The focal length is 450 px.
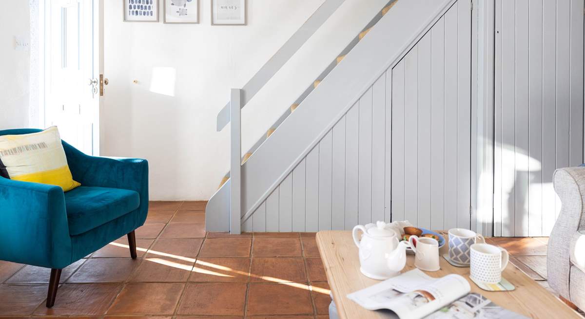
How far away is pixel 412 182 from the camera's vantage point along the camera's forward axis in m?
3.12

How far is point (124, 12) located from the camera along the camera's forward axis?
399 cm

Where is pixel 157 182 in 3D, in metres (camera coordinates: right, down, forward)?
(-1.25, 0.21, 4.19)

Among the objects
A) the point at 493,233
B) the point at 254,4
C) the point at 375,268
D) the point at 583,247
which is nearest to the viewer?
the point at 375,268

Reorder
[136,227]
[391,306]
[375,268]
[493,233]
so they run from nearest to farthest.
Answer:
[391,306], [375,268], [136,227], [493,233]

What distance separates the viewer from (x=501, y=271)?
1.28 metres

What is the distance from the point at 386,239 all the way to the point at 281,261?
138cm

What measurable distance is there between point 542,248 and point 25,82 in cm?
334

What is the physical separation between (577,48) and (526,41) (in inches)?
12.7

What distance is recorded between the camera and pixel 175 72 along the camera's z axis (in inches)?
160

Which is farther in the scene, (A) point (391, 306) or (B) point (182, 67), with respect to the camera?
(B) point (182, 67)

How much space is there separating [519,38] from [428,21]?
599 millimetres

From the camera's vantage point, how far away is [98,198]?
7.39 feet

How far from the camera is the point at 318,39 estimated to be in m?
4.02

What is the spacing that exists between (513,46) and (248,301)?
2.35m

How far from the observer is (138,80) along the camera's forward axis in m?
4.05

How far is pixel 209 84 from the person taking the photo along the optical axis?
13.4 ft

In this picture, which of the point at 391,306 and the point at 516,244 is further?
the point at 516,244

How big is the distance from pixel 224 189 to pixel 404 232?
5.72ft

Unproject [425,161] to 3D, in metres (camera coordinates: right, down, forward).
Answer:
(0.91, 0.02, 3.11)

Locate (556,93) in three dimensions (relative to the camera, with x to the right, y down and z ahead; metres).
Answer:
(1.75, -0.44, 3.00)

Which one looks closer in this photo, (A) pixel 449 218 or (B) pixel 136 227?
(B) pixel 136 227

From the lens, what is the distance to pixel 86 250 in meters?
2.10
